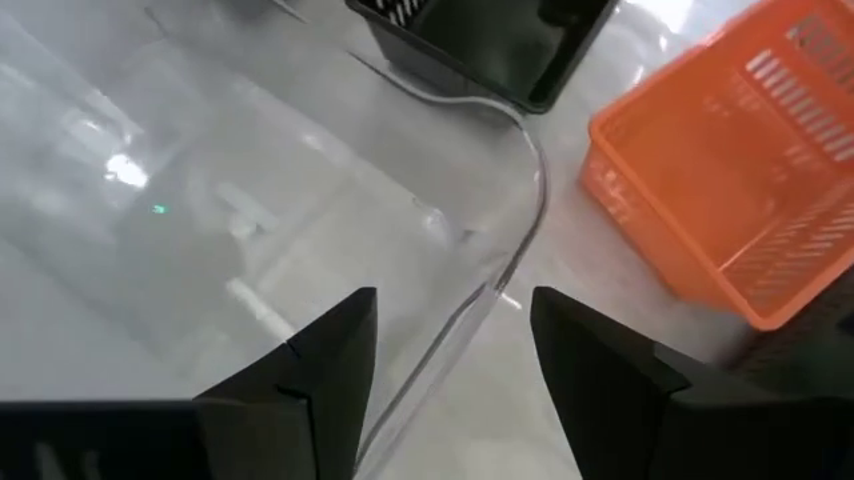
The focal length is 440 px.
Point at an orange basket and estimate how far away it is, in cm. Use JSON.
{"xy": [718, 172], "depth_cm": 24.7}
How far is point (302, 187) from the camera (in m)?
0.24
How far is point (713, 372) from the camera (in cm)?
6.4
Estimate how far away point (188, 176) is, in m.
0.24
